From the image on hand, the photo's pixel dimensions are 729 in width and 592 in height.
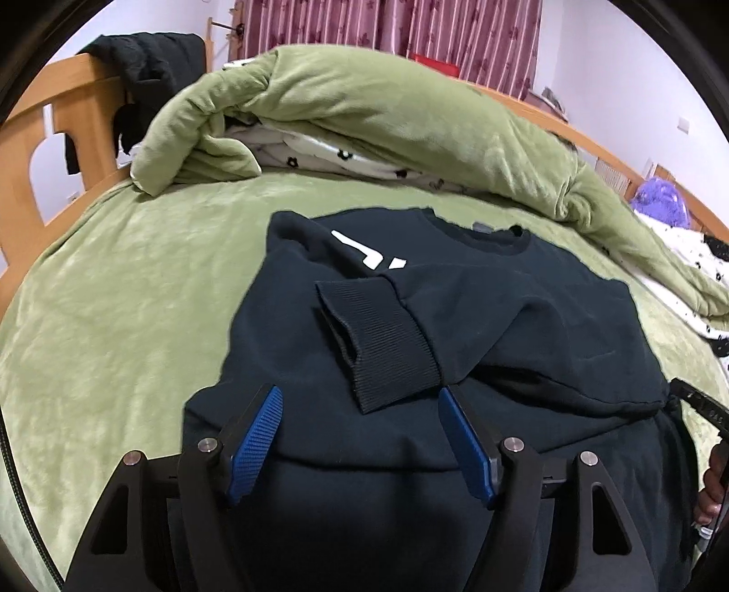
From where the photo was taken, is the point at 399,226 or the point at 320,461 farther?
the point at 399,226

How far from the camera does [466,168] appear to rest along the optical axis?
40.2 centimetres

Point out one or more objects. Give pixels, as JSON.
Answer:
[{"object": "green blanket", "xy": [114, 291]}]

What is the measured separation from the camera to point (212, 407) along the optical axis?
13.8 cm

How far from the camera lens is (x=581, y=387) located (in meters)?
0.17

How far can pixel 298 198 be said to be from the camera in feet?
1.26

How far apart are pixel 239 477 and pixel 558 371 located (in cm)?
21.3

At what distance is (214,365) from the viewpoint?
0.19 m

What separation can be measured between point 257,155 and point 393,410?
551 mm

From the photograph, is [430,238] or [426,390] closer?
[426,390]

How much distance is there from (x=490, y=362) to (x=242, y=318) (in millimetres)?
177

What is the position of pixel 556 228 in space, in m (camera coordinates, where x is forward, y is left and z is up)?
(0.447, -0.396, 0.180)

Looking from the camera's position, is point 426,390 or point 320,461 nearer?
point 320,461

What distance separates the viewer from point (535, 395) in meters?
0.17

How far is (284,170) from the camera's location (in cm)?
47.6

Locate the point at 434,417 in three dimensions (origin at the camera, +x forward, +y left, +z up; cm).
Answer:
(16.7, -4.8, -6.4)

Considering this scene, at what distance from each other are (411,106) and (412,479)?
1.555ft

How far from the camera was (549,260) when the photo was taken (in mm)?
333
